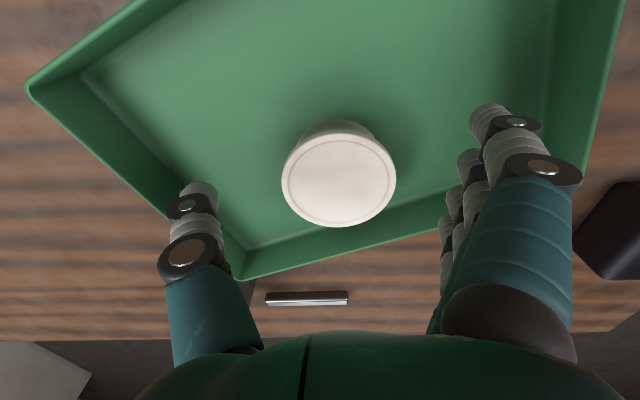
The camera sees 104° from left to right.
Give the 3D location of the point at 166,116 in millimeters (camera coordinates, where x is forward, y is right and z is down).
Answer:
(218, -133, -73)

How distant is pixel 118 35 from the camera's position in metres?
0.160

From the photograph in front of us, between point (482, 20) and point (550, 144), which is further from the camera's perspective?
point (550, 144)

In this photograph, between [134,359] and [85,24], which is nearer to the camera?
[85,24]

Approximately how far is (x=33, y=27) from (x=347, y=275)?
0.389 m

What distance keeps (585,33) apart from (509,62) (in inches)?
1.59

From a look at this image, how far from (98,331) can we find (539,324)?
703 millimetres

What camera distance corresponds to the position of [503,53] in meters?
0.184

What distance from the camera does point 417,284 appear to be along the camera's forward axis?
37.9cm

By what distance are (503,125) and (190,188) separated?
146mm

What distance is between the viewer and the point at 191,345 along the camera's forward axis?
2.77 inches

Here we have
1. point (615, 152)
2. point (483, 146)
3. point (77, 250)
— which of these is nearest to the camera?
point (483, 146)

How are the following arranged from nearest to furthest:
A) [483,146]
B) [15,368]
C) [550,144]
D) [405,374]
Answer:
[405,374], [483,146], [550,144], [15,368]

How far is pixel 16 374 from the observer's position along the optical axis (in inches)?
88.00

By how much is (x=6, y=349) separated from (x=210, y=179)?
3.490 meters

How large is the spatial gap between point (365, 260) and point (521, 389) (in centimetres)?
32.4

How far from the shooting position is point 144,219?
303mm

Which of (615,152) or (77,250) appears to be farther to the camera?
(77,250)

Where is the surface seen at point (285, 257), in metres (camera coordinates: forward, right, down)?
(0.290, -0.040, 0.066)

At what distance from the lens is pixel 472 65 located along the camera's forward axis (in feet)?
0.622

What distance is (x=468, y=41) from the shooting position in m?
0.180

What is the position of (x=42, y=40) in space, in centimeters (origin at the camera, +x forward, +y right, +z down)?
(18.8, -20.7, -11.9)

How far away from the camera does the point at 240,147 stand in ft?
0.774
